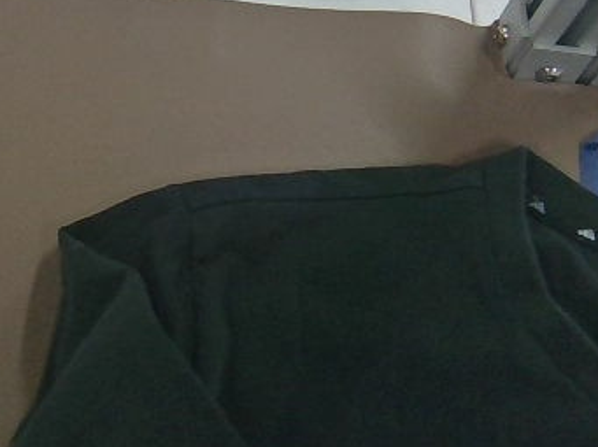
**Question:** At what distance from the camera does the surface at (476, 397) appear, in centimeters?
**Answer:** 29.7

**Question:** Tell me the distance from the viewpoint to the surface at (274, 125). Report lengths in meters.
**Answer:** 0.337

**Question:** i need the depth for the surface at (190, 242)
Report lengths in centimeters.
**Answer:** 30.0

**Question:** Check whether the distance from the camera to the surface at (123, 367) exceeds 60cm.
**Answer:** no

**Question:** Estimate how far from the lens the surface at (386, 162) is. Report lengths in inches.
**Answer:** 13.4

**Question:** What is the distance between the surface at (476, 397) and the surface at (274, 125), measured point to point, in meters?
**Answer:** 0.129

